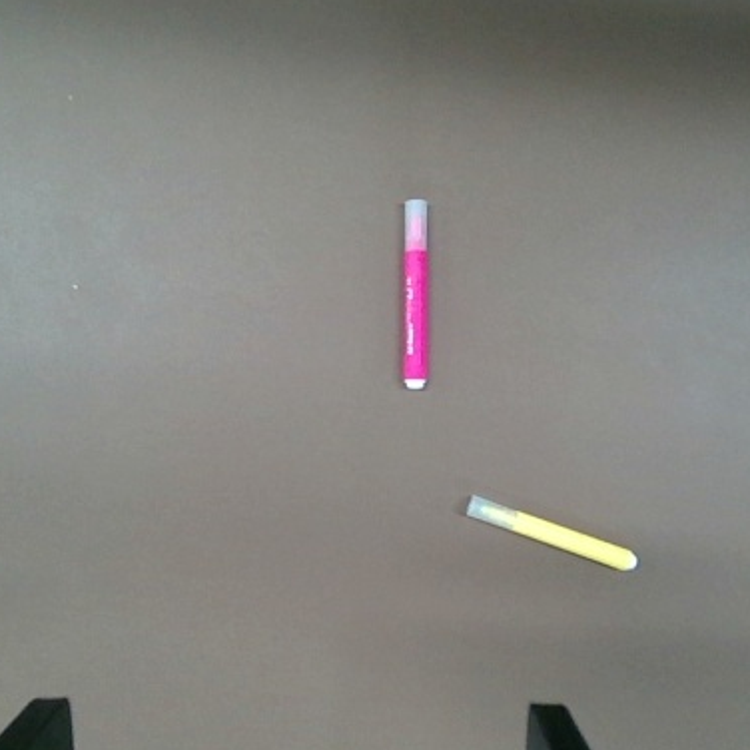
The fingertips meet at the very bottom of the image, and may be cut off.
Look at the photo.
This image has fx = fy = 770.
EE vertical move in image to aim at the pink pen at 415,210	Up.
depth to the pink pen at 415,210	545 mm.
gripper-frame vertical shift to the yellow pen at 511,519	Down by 43 mm.
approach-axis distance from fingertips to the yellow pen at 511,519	398 mm.
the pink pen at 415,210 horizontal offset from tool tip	Right by 54 mm.
